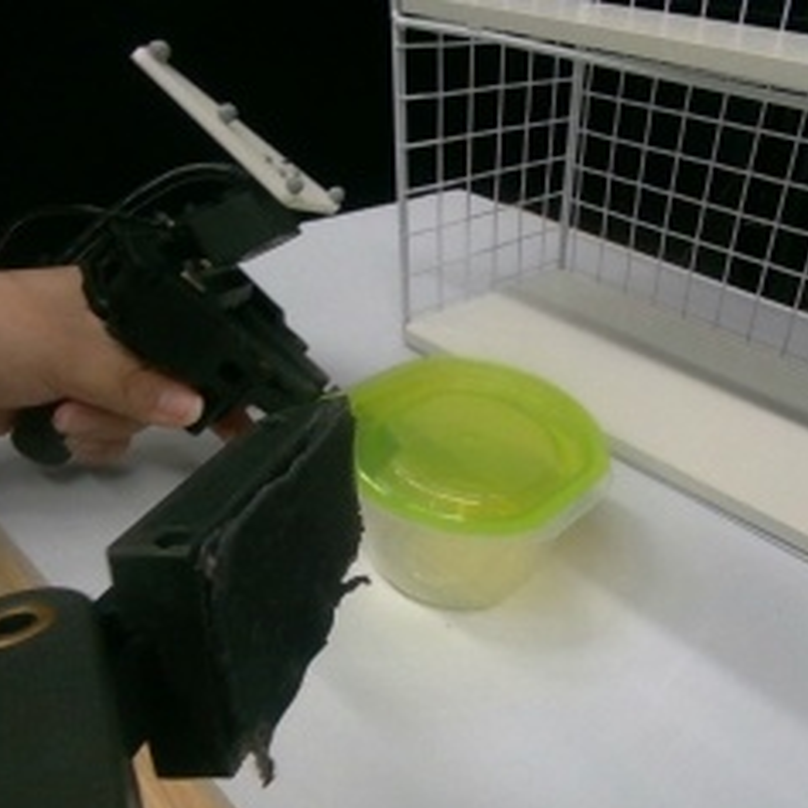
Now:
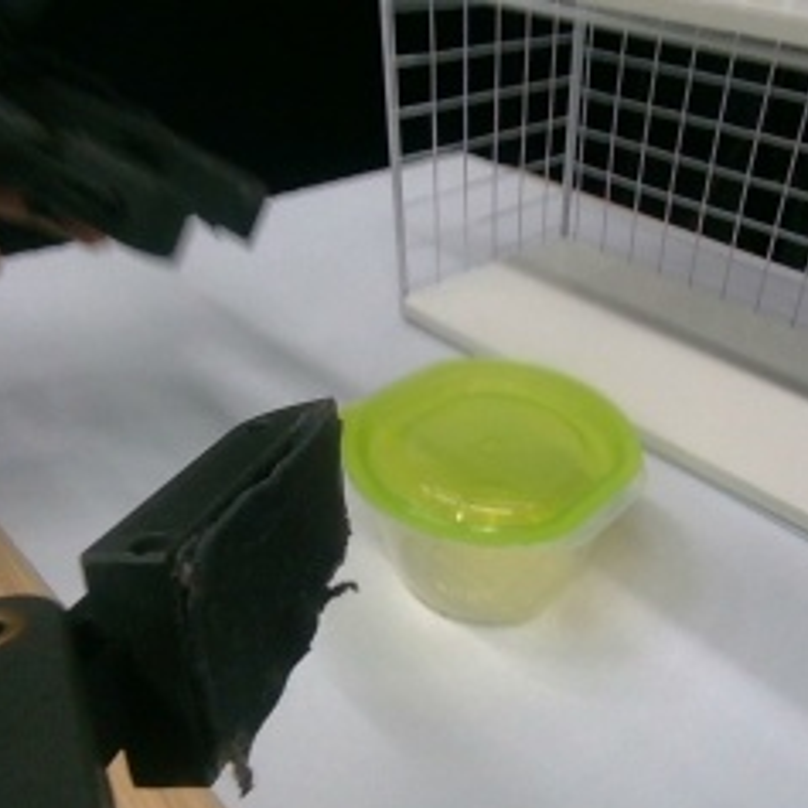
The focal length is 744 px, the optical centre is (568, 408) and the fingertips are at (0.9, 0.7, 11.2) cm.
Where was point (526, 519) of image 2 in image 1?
[495, 510]
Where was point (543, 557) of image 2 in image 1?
[511, 547]
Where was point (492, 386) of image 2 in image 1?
[468, 385]
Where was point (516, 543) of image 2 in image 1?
[485, 533]
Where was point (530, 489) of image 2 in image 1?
[501, 483]
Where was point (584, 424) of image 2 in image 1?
[556, 425]
